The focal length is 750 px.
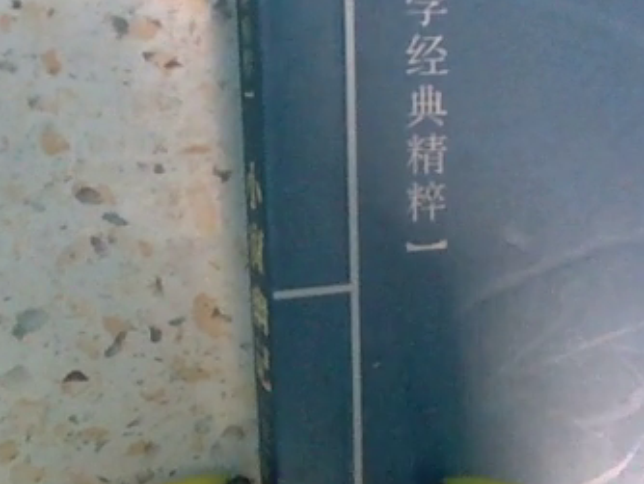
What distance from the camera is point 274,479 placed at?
8.9 centimetres

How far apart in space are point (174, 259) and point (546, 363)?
1.88 inches

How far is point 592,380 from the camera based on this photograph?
97mm

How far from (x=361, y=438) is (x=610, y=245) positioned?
0.128ft

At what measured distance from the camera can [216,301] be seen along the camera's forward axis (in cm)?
8.8

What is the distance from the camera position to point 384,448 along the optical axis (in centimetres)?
9.1

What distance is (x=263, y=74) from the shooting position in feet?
0.251

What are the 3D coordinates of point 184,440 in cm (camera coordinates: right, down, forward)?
(-1.6, 2.4, 9.0)

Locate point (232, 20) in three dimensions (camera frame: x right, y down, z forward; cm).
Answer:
(-1.0, -2.4, 8.2)

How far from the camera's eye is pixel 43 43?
0.075 metres

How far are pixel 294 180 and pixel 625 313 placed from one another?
0.157 ft

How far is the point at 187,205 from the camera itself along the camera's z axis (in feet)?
0.277

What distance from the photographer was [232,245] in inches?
3.44

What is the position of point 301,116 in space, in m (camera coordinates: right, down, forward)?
(-0.002, -0.013, 0.078)

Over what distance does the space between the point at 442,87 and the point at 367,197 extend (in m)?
0.015

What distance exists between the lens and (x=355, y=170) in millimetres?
81

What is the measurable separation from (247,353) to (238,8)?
0.040 meters
